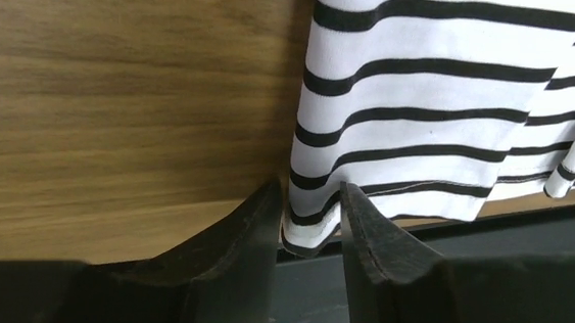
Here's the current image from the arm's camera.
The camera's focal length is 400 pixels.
measured fingertip distance to the striped cloth located at x=481, y=22: 3.2 inches
